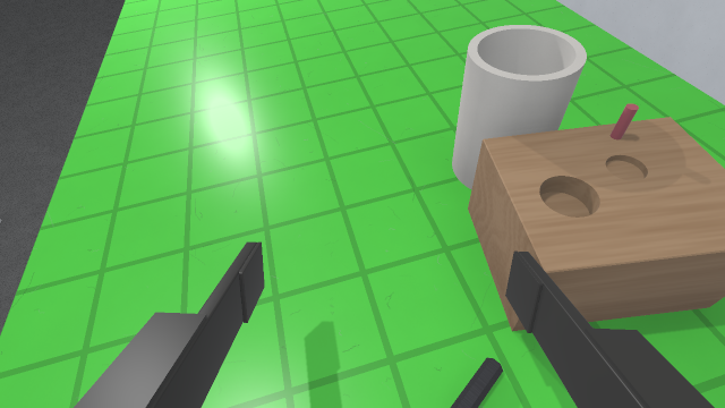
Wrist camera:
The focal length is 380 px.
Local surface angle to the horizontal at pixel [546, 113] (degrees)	90°
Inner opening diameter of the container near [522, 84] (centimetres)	4.8cm
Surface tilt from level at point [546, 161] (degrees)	0°
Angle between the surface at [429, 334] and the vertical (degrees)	90°
